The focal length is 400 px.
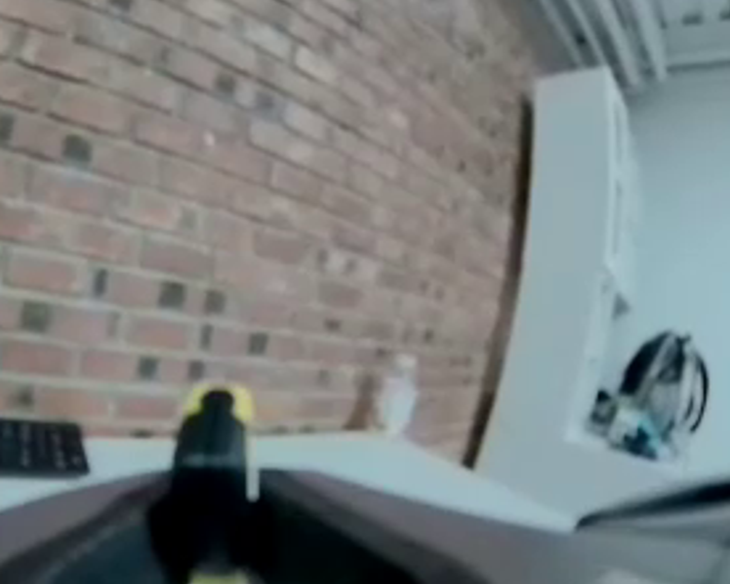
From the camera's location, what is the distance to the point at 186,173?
518mm

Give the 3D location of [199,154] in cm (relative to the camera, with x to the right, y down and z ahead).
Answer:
(-23.3, -20.6, 53.1)

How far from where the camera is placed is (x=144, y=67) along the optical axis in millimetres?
445

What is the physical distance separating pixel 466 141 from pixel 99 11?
961 millimetres

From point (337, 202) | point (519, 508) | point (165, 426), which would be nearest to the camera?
point (165, 426)

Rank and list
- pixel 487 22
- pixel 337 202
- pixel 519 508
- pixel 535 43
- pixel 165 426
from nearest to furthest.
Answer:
pixel 165 426, pixel 519 508, pixel 337 202, pixel 487 22, pixel 535 43

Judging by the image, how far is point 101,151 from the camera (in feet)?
1.38

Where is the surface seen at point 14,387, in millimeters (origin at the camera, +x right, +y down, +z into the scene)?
(-428, 132, 366)

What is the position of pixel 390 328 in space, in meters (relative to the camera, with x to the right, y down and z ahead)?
(0.057, 0.083, 0.931)

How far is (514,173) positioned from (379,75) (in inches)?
29.13

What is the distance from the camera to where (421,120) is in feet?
3.10

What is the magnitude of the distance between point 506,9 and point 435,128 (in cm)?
80.2

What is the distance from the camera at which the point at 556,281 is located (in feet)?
4.16

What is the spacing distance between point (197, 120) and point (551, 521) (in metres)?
0.82

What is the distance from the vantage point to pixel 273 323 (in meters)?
0.68

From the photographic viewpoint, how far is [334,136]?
0.73 m

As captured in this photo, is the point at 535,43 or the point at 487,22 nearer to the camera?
the point at 487,22

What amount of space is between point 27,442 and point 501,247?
4.391 ft

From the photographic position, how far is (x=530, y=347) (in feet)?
4.22

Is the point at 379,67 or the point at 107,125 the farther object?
the point at 379,67

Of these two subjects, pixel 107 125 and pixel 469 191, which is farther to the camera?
pixel 469 191

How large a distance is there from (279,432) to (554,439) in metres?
0.88

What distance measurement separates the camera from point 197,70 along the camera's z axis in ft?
1.66
